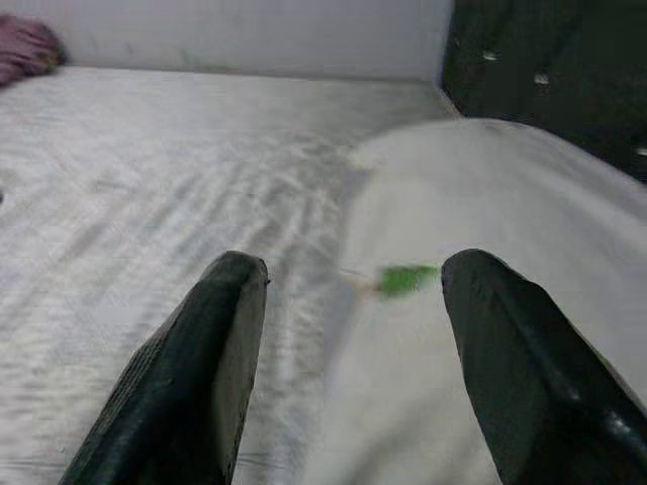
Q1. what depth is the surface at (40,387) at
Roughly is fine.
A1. About 372 millimetres.

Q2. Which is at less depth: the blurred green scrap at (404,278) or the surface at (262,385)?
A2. The blurred green scrap at (404,278).

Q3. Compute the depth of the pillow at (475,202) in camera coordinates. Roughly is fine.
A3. About 344 millimetres.

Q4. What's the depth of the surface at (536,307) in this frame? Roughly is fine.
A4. About 71 millimetres.

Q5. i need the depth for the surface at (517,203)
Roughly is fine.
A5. About 333 millimetres.

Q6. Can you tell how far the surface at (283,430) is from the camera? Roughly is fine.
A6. About 350 millimetres.

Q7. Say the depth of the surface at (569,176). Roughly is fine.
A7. About 362 millimetres.

